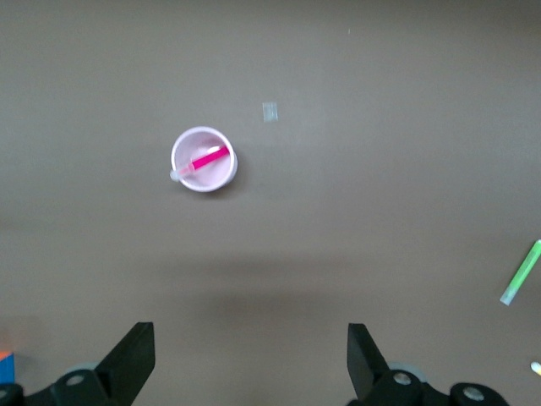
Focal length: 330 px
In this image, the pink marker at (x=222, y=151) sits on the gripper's left.
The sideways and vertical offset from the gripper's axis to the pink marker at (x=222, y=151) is 0.070 meters left and 0.117 meters up.
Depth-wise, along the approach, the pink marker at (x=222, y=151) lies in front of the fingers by 0.368 meters.
